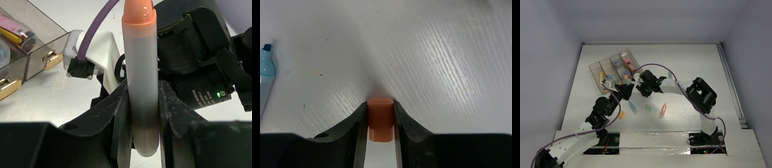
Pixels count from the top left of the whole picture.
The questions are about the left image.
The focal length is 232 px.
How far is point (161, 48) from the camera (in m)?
0.20
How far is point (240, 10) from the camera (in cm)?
85.2
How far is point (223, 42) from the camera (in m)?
0.20
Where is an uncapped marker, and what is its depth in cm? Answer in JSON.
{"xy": [141, 61], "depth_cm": 9.5}
